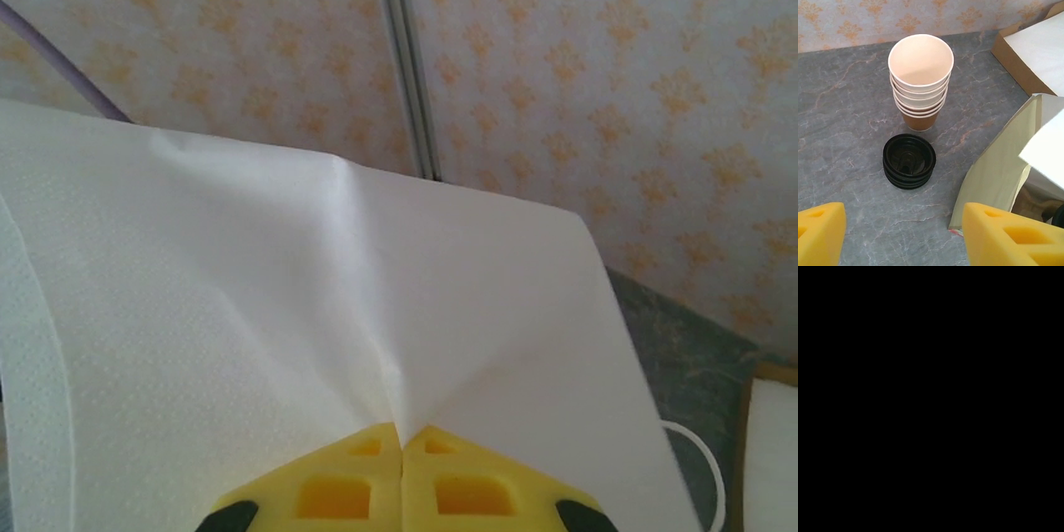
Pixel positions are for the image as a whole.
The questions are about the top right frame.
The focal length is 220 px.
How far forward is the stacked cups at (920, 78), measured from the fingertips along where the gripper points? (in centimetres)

28.8

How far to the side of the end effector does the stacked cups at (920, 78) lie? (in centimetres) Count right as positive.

+2.6

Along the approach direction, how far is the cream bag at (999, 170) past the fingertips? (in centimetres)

9.9

